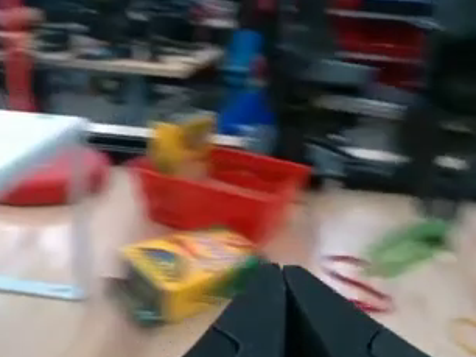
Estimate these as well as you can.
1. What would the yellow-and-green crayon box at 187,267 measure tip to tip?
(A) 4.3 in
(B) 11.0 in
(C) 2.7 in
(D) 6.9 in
(A) 4.3 in
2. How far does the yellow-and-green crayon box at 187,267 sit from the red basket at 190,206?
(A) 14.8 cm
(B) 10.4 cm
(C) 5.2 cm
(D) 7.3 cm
(B) 10.4 cm
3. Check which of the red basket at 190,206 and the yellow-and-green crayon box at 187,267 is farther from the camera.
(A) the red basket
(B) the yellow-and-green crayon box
(A) the red basket
